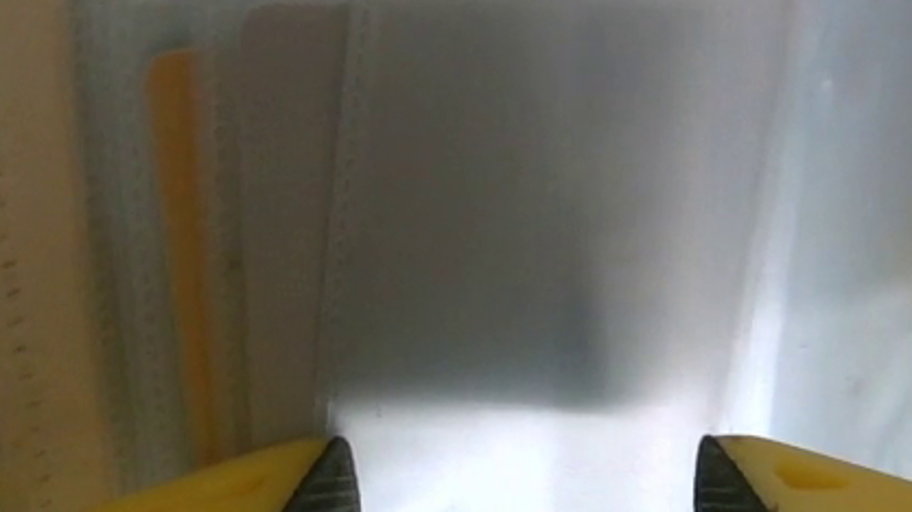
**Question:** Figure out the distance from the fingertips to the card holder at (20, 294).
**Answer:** 5.5 cm

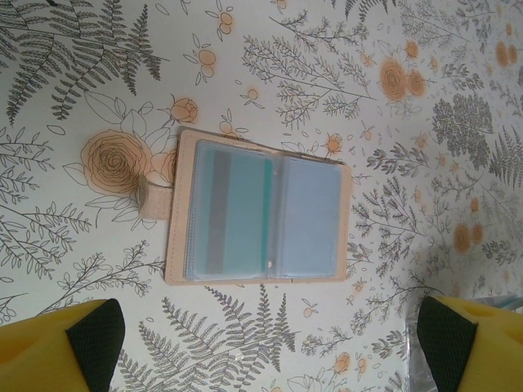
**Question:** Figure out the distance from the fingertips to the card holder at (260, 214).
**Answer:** 14.8 cm

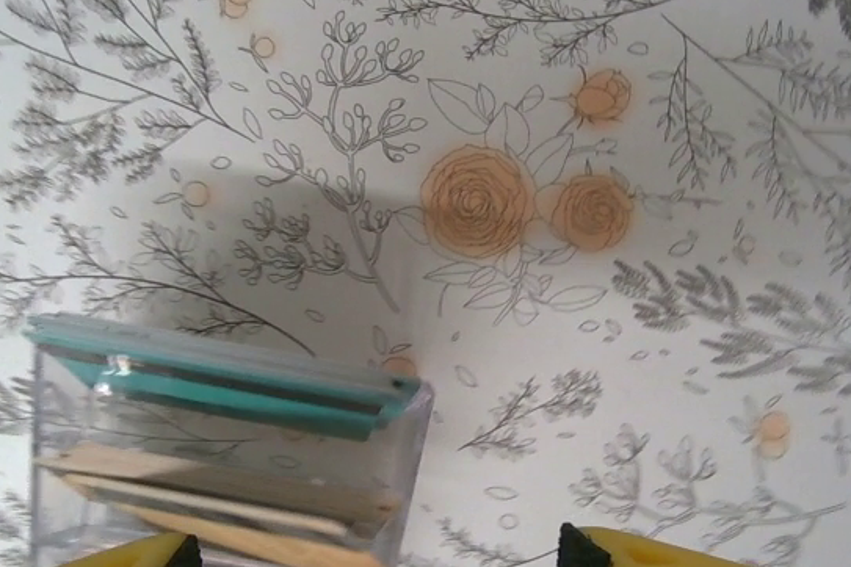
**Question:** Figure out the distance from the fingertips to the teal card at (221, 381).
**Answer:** 7.0 cm

